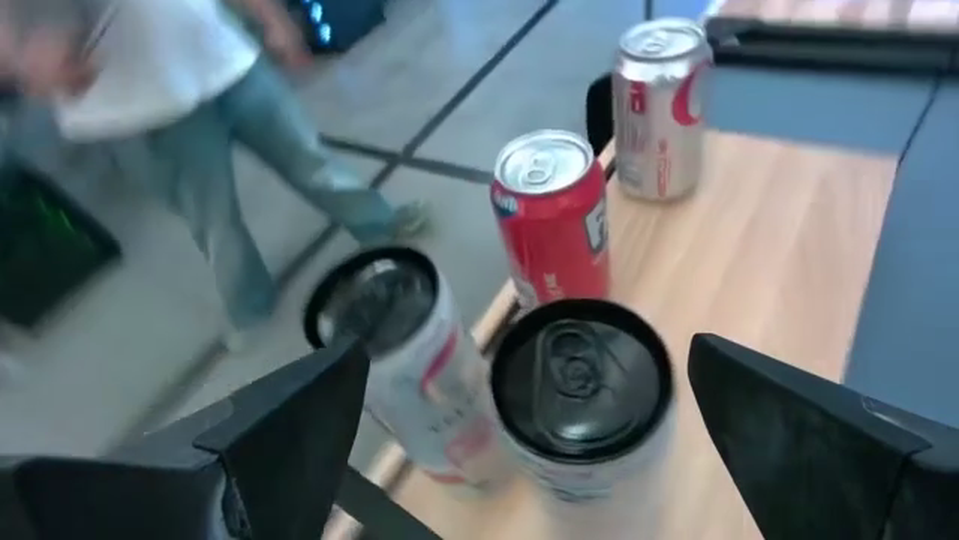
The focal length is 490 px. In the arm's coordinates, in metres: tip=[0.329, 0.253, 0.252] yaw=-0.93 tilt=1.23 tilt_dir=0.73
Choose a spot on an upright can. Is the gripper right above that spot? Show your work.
Upright can: at (577, 396)
Where the gripper would land: (555, 446)
Error right in the image ≈ 0.008 m
Error up in the image ≈ 0.013 m
Image right, in the arm's axes = (cos(yaw), sin(yaw)) = (cos(-0.93), sin(-0.93)) = (0.598, -0.802)
Image up, in the arm's axes = (-sin(yaw), cos(yaw)) = (0.802, 0.598)
Move = error right × image right + error up × image up = 0.008 × (0.598, -0.802) + 0.013 × (0.802, 0.598) = (0.015, 0.001) m
Goal = tip + move = (0.329, 0.253) + (0.015, 0.001) = (0.344, 0.254) m
Distance to move = √(0.015² + 0.001²) = 0.015 m
Lined up (within 0.02 m)? 0.015 < 0.02, so yes
